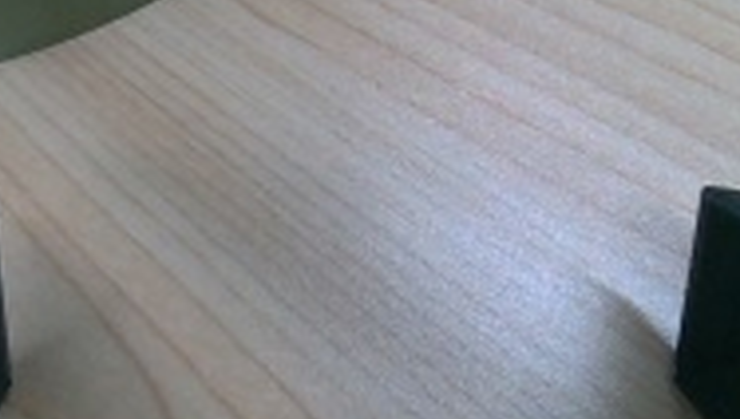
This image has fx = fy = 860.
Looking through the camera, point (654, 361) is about 10.7 centimeters away.
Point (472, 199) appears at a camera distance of 11.4 centimeters.
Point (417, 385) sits 10.2 centimeters from the camera.
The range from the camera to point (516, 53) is 12.6 centimeters.
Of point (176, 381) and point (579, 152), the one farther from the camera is point (579, 152).
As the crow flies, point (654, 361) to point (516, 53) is 4.7 centimeters.
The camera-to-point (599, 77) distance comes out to 12.6 centimeters.
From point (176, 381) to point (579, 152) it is 6.1 centimeters.
